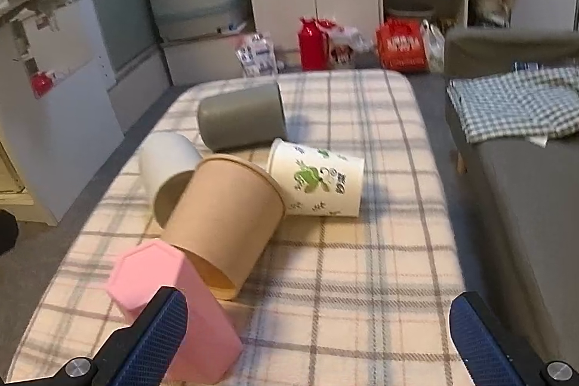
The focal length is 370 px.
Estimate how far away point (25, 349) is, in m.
0.238
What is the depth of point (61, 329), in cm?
26.0
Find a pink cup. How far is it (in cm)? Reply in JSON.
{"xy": [208, 352], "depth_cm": 21.4}
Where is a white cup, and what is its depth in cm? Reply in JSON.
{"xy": [169, 156], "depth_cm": 33.3}
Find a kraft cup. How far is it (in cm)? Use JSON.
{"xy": [228, 212], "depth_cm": 26.3}
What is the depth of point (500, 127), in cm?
78.2
